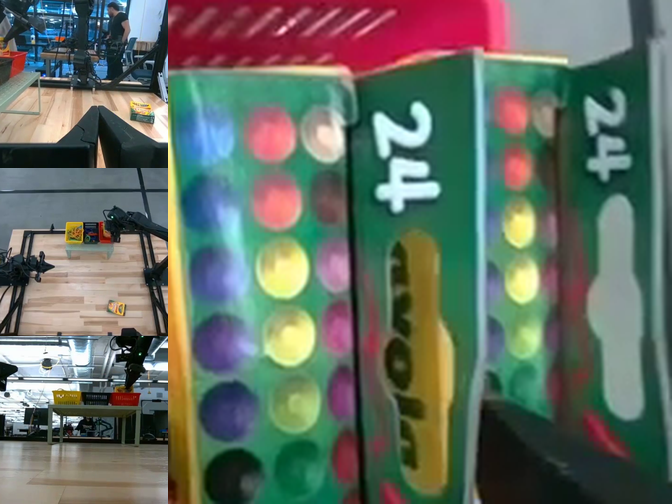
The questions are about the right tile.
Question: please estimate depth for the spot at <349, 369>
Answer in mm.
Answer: 108 mm

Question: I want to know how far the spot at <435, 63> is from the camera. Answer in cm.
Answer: 10.5 cm

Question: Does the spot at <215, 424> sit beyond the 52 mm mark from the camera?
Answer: Yes

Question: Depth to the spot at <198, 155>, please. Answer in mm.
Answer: 96 mm

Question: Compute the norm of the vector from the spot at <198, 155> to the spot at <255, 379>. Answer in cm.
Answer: 2.7 cm

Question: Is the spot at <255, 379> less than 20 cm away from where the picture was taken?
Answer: Yes

